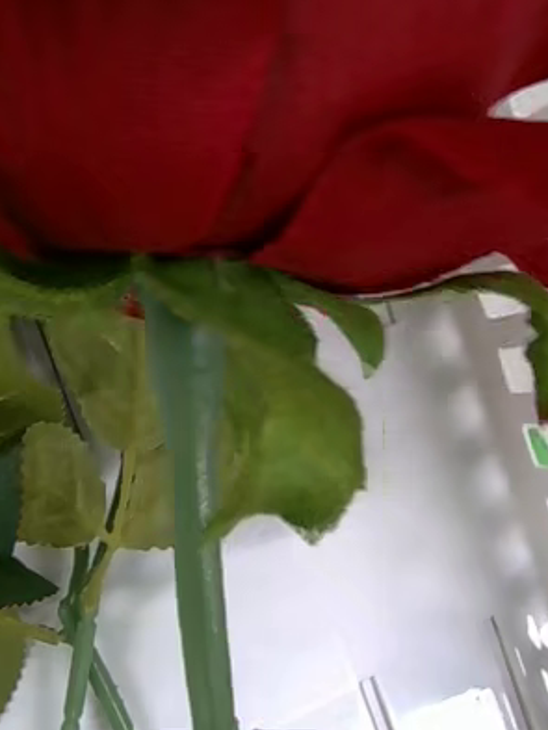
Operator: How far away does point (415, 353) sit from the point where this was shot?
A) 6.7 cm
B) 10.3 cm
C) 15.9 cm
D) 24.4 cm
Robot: D)
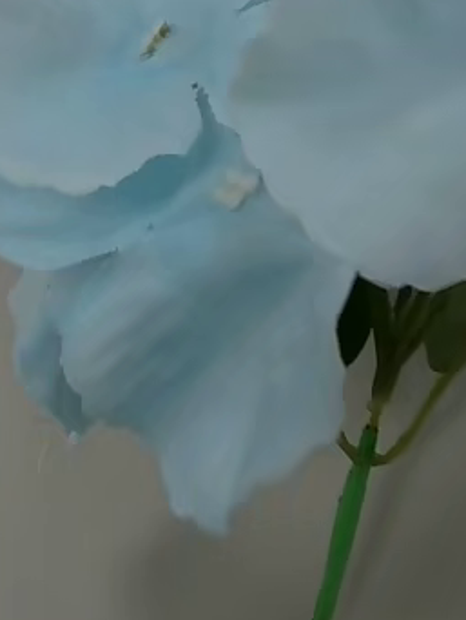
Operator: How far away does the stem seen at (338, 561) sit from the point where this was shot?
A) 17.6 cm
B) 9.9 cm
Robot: A)
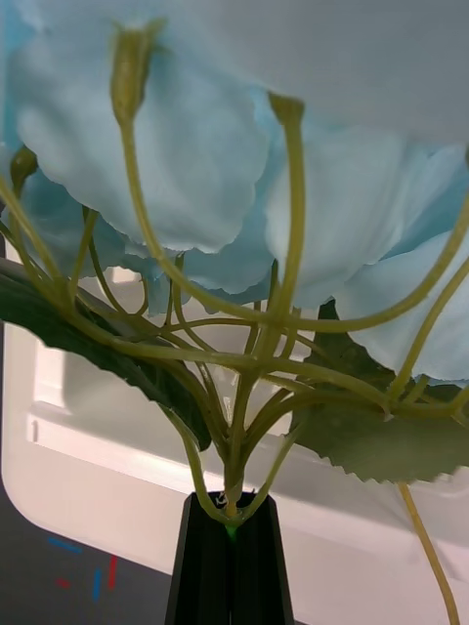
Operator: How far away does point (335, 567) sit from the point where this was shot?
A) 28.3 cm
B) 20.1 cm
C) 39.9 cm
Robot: A)
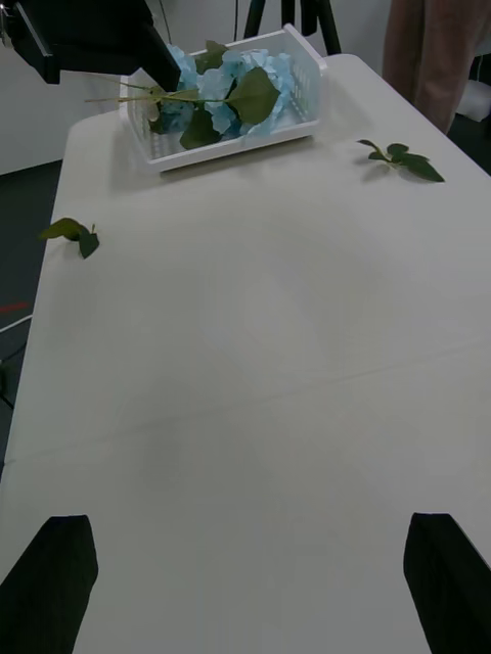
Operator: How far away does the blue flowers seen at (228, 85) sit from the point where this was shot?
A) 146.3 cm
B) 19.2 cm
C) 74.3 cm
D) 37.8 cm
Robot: C)
